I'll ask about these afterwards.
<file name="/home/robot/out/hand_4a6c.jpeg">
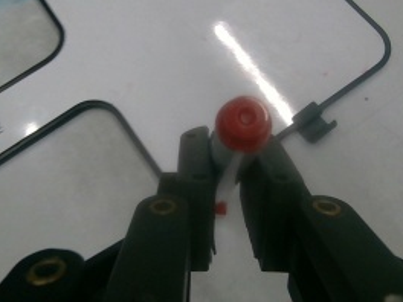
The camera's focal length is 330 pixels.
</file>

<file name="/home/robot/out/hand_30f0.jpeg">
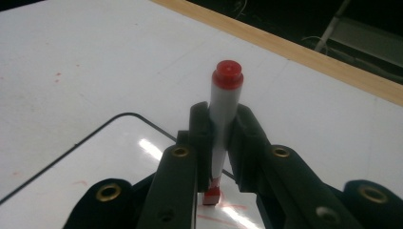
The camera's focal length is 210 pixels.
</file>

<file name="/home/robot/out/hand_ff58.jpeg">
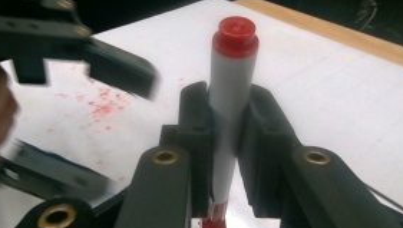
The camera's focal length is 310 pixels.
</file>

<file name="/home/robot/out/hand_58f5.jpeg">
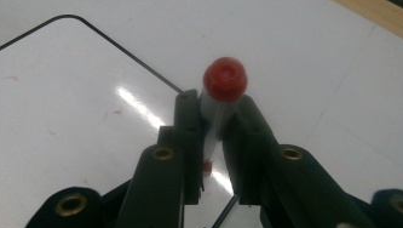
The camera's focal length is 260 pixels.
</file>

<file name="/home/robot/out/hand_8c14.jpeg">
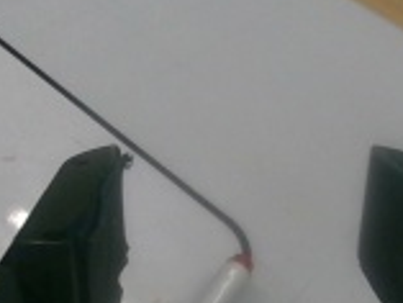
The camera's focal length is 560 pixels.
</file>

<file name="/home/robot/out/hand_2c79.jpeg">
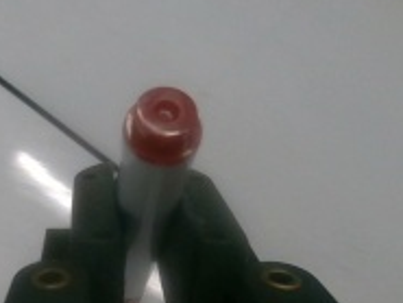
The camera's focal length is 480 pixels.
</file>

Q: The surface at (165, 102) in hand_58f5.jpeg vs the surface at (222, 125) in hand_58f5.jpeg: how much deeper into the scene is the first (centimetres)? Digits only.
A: 10.3
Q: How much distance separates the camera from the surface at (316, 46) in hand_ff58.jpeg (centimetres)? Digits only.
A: 43.7
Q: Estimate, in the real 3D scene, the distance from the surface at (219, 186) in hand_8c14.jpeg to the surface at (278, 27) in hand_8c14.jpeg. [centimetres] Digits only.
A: 14.1
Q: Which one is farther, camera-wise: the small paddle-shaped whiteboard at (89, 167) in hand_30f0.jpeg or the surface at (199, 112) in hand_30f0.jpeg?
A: small paddle-shaped whiteboard at (89, 167) in hand_30f0.jpeg
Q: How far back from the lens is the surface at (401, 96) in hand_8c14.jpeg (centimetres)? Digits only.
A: 32.1
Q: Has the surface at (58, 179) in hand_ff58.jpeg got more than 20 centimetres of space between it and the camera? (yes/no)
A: No.
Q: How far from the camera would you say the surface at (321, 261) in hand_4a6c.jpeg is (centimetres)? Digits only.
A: 6.1
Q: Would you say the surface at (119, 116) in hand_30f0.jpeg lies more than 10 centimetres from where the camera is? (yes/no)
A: Yes.
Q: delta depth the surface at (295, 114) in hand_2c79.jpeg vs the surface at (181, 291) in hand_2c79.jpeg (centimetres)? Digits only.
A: 16.2
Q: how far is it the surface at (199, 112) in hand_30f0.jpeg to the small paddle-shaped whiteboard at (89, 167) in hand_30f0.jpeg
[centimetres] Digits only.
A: 12.2
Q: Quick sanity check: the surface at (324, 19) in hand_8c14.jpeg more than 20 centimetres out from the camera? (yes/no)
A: Yes.
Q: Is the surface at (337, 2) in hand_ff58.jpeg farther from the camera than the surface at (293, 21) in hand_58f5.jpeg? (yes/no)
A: Yes.
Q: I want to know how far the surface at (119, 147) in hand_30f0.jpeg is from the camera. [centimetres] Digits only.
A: 17.9
